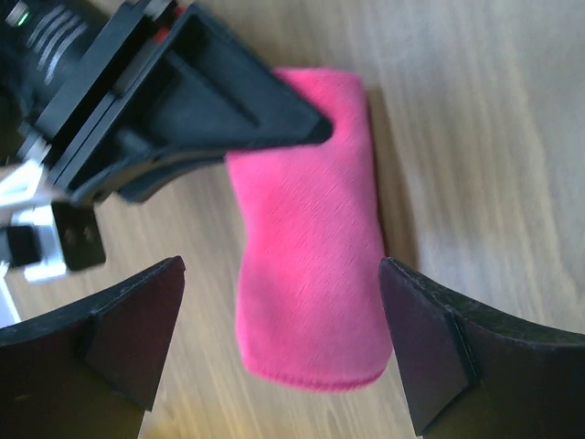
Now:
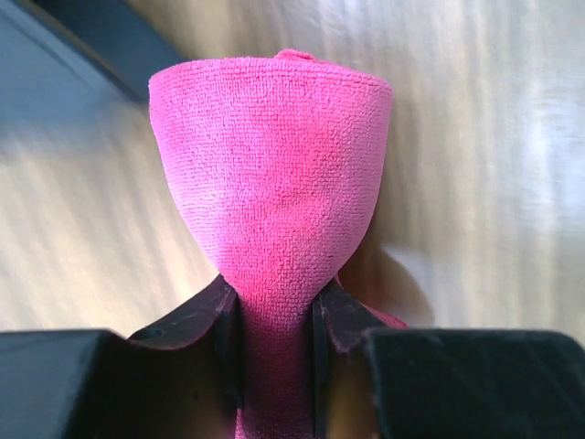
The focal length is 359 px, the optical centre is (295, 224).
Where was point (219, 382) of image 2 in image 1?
on the gripper
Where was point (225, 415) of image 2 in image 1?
on the gripper
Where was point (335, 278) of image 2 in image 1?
on the gripper
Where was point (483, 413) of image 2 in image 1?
on the gripper
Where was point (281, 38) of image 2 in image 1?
[321, 49]
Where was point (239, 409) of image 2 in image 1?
on the gripper
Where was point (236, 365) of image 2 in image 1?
on the gripper
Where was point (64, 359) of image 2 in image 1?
on the gripper
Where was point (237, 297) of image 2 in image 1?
on the gripper
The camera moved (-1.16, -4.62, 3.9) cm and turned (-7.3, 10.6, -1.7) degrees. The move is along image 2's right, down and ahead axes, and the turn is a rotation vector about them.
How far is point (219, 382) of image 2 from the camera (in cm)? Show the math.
In image 1: it moves with the camera, so can't triangulate
Depth by eye: about 7.9 cm
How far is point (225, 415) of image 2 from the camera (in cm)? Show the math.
In image 1: it moves with the camera, so can't triangulate
Depth by eye: about 8.5 cm
